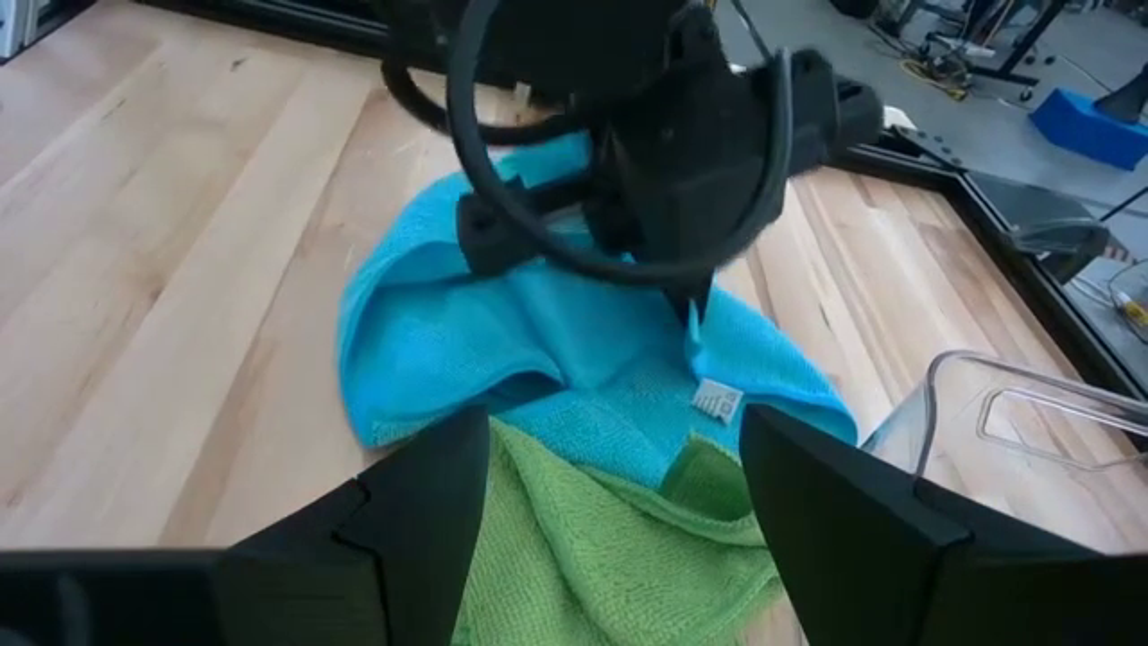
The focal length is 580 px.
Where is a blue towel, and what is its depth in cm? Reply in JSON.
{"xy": [544, 320], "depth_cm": 28.2}
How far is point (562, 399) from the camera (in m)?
0.228
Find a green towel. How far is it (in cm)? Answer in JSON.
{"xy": [616, 564], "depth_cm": 18.2}
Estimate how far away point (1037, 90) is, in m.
3.581
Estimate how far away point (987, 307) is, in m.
0.438
